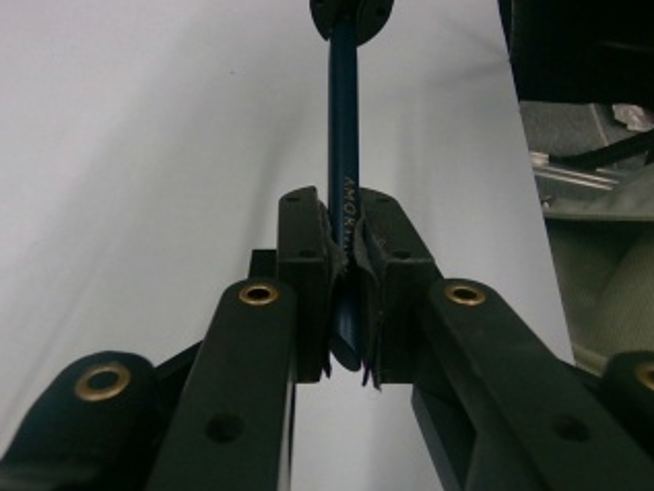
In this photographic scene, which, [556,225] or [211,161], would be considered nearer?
[211,161]

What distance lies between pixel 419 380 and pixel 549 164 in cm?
137.2

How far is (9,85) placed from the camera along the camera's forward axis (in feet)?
0.81

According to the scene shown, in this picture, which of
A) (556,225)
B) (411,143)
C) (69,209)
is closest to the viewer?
(69,209)

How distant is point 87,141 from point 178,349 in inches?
5.20

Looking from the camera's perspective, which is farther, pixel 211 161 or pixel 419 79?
pixel 419 79

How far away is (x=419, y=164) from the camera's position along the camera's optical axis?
0.24 meters

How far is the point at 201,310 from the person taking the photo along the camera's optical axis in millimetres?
173

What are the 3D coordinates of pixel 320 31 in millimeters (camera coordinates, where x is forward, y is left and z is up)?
(138, 2, 66)

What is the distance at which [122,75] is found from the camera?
0.26 metres

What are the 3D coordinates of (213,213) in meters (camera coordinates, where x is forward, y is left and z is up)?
(0.205, 0.053, 0.015)

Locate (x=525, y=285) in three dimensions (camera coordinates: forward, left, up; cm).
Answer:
(19.9, -8.6, -1.8)

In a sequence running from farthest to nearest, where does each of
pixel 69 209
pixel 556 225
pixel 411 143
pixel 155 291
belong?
1. pixel 556 225
2. pixel 411 143
3. pixel 69 209
4. pixel 155 291

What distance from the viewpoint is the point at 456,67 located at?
31.0 centimetres

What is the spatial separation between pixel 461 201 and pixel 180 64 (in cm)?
19.0

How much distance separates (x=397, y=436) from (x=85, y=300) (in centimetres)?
12.7

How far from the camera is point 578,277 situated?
0.28m

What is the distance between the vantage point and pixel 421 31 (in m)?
0.34

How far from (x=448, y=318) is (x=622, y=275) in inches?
8.66

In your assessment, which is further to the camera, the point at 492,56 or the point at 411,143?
the point at 492,56

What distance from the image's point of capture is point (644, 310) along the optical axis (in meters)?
0.22

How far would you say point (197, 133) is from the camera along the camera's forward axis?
23.9 centimetres

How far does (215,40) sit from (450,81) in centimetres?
16.0
